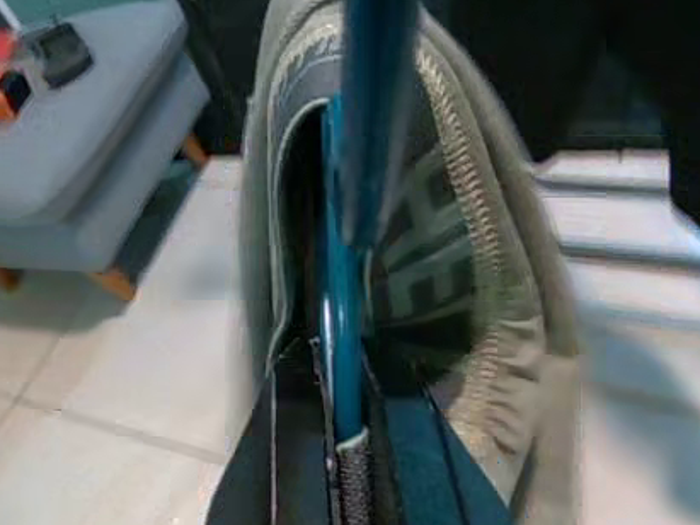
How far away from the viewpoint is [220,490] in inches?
2.99

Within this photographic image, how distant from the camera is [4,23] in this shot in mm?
1351

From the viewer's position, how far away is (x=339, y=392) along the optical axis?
8.5 centimetres

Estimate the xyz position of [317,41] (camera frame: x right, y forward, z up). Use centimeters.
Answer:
(-0.5, 11.2, 3.6)

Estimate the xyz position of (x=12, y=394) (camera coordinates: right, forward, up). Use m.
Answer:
(-0.570, 1.108, -0.223)

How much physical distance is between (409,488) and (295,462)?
0.01 meters

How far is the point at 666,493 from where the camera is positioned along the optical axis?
76.5 centimetres

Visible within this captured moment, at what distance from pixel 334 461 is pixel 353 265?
2.6cm

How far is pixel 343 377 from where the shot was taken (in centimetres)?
8.6

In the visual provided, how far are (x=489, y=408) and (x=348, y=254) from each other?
0.04 m

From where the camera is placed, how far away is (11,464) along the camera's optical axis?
1016 mm

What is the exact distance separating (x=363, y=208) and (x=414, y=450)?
0.089 ft

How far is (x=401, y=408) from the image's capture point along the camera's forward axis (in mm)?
80

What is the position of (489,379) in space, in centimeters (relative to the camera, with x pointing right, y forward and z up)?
(2.3, 11.8, -2.0)

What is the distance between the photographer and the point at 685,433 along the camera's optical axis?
796 mm

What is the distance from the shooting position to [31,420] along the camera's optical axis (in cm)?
106.0
